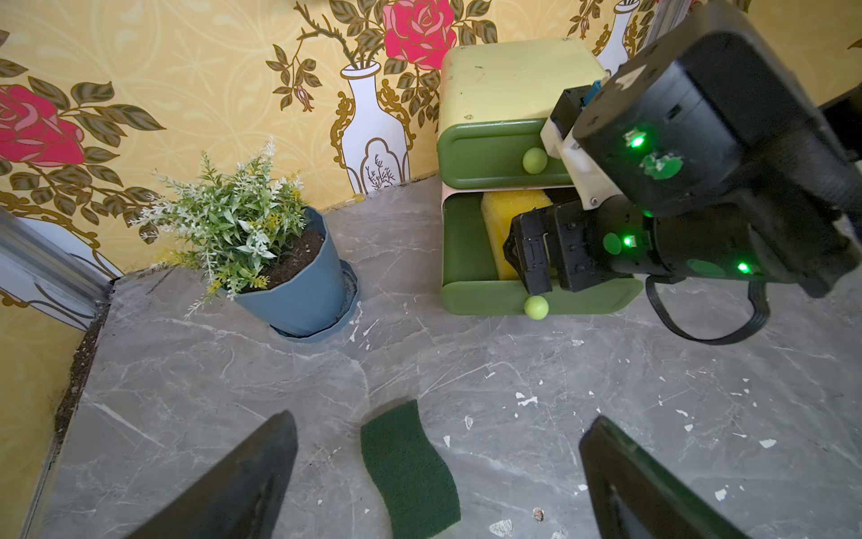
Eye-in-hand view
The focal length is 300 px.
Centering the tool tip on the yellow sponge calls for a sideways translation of 8 cm right.
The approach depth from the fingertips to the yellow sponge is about 25 cm.
